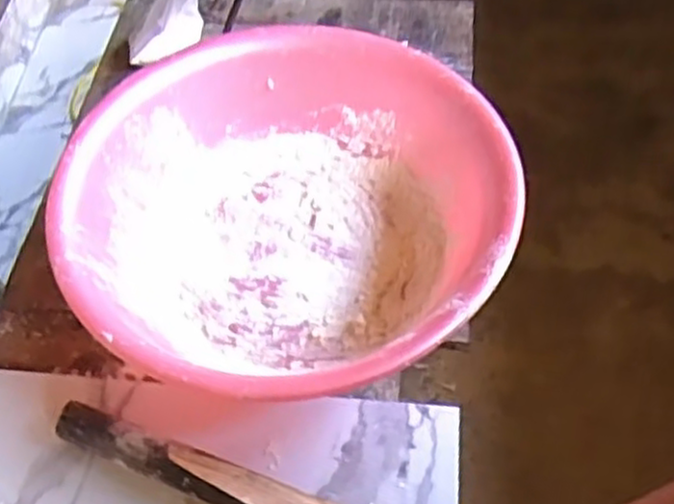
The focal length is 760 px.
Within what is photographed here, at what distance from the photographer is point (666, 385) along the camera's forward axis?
167.6 cm

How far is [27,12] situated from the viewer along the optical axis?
222.3cm

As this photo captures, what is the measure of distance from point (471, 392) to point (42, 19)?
1699mm

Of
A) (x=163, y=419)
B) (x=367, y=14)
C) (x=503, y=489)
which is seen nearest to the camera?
(x=163, y=419)

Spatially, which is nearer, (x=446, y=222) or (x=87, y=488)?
(x=87, y=488)

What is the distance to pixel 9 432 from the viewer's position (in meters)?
0.65

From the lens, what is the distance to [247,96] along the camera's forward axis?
32.70 inches

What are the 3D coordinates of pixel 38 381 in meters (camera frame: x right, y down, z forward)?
(-0.275, 0.119, 0.686)

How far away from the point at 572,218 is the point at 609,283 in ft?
0.61

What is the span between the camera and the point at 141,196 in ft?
2.55

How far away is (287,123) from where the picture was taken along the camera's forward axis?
85.6 cm

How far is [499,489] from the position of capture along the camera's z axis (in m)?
1.48

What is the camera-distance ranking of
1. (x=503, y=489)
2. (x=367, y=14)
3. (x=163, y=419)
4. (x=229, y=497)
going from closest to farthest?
(x=229, y=497)
(x=163, y=419)
(x=367, y=14)
(x=503, y=489)

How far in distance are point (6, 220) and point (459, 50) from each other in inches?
52.81

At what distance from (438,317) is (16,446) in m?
0.38

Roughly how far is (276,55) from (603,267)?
126.0 centimetres

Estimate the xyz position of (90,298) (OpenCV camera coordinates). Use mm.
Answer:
(-203, 39, 622)

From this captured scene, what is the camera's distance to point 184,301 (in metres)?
0.74

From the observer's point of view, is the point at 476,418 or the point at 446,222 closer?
the point at 446,222

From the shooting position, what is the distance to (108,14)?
2.30 metres

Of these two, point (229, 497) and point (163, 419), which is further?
point (163, 419)

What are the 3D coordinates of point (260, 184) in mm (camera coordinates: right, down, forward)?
(-84, -74, 833)

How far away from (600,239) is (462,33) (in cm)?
103.5
